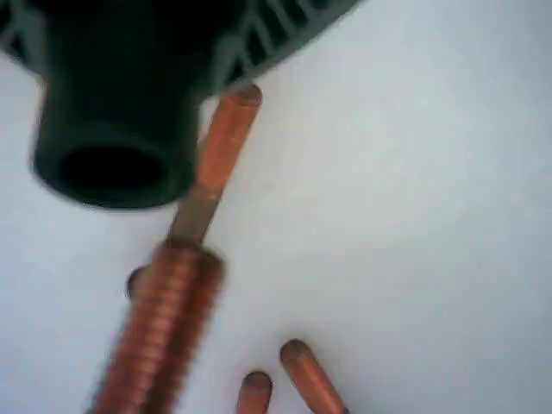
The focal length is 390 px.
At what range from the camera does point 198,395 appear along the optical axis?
0.190m

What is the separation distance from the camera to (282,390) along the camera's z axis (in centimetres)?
19.0
